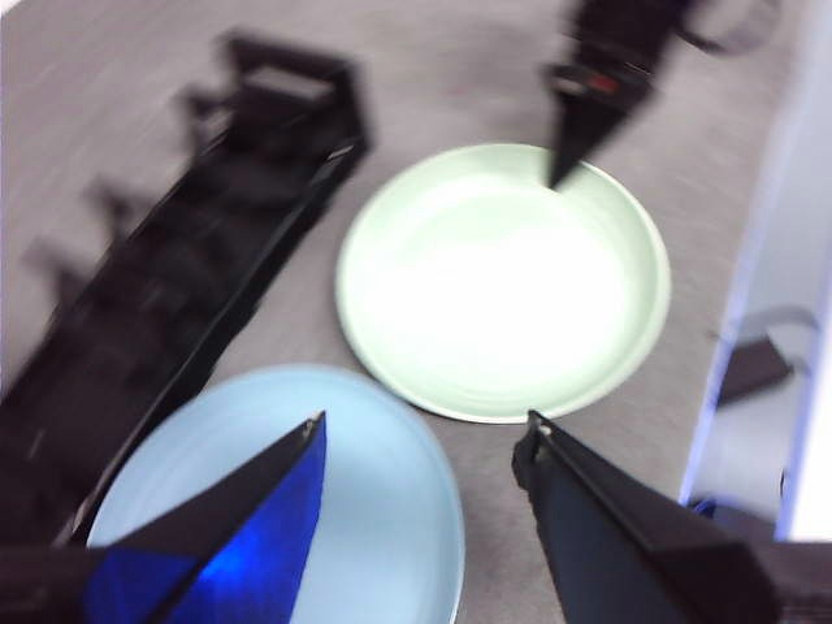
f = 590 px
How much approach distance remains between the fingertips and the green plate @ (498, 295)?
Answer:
10.0 in from the fingertips.
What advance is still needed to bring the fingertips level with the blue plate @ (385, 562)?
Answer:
Roughly 5.1 in ahead of the tips.
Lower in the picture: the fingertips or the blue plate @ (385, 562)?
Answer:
The blue plate @ (385, 562) is lower in the picture.
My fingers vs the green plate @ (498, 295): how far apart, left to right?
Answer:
For the green plate @ (498, 295): 1.9 in right.
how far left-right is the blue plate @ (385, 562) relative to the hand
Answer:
0.8 in left.
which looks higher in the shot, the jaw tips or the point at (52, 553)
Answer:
The jaw tips are higher in the shot.
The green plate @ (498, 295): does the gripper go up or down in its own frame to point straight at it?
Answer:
Shift down.
